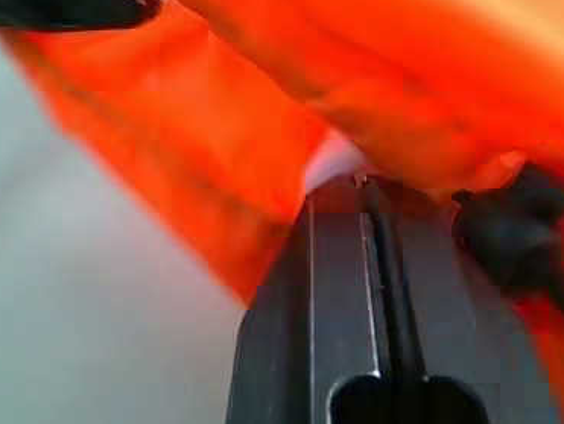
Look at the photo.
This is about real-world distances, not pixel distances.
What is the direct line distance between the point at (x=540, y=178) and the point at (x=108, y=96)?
Approx. 8.7 cm
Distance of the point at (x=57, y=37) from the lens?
Approx. 12.0 cm
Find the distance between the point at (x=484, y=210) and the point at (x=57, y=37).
Approx. 9.0 cm
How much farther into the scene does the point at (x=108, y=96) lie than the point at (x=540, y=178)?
Approx. 4.3 cm
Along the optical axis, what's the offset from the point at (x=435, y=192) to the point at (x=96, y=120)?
Approx. 4.2 cm
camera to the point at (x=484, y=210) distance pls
Approx. 8.1 cm
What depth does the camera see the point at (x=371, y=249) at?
Approx. 7.1 cm
